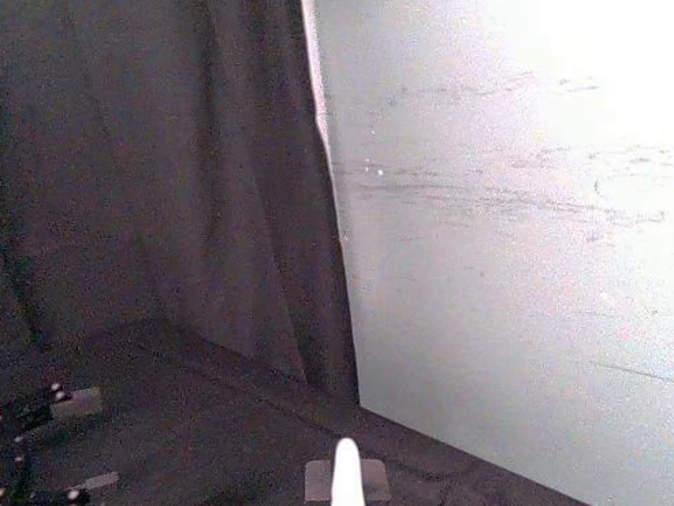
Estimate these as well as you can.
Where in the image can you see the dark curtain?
(x=78, y=152)

